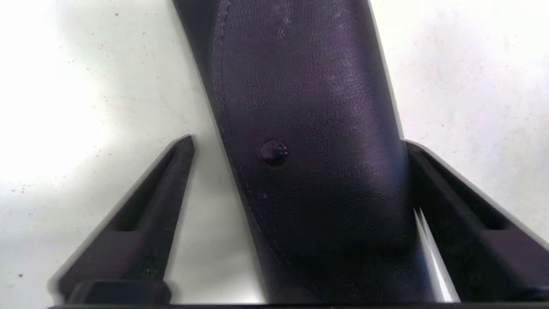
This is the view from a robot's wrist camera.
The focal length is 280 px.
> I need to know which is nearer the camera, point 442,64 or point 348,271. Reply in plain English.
Going with point 348,271.
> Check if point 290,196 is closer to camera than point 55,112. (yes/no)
yes
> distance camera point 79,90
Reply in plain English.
Roughly 121 mm from the viewpoint.
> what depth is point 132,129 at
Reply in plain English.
I'd say 124 mm.
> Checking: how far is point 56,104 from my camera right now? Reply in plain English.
It's roughly 121 mm from the lens.
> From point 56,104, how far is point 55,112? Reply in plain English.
Close to 4 mm.
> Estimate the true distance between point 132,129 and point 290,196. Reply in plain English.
The distance is about 78 mm.
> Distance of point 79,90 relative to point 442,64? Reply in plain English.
Estimated: 170 mm.
